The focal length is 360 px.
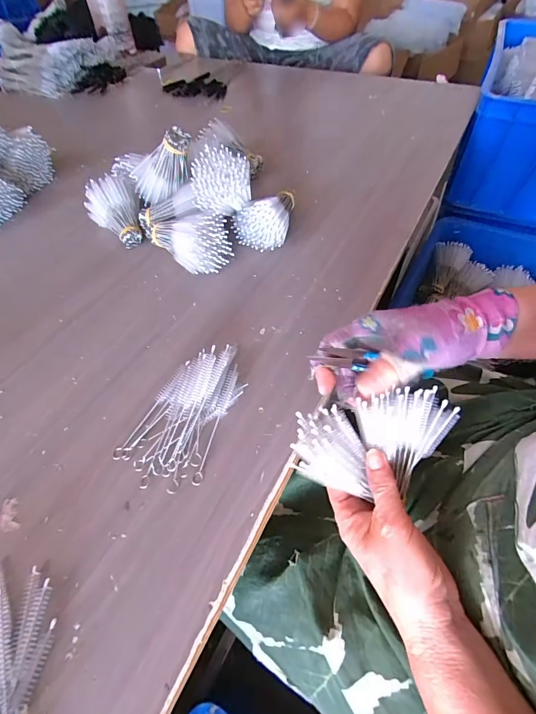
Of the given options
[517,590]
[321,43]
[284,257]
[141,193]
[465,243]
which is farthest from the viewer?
[321,43]

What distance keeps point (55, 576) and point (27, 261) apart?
44.1 cm

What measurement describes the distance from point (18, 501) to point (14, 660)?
11.3 cm

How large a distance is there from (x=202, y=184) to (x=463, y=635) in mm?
498

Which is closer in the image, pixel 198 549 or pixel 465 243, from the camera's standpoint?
pixel 198 549

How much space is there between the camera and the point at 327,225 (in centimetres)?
52.0

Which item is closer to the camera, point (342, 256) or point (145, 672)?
point (145, 672)

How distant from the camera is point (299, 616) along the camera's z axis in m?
0.337

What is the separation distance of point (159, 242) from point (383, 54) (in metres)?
0.917

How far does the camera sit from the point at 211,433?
1.123 ft

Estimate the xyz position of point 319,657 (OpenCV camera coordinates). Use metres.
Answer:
(0.044, 0.256, 0.325)

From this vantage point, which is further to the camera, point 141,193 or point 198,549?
point 141,193

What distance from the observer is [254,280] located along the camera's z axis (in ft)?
1.527

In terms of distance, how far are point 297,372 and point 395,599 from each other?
203mm

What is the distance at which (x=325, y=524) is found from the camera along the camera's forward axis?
0.383 meters

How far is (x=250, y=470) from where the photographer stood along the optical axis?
1.063 feet

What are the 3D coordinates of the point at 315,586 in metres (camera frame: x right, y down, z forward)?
(0.043, 0.207, 0.340)

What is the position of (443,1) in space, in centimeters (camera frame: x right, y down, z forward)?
(97.1, -197.4, 184.1)

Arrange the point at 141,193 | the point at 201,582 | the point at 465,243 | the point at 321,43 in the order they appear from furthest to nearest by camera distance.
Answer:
the point at 321,43, the point at 465,243, the point at 141,193, the point at 201,582

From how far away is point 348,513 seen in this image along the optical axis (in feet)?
0.980

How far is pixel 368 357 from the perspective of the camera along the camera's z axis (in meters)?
0.291

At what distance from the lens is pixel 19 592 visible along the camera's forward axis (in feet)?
0.901

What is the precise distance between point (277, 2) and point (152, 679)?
55.88 inches
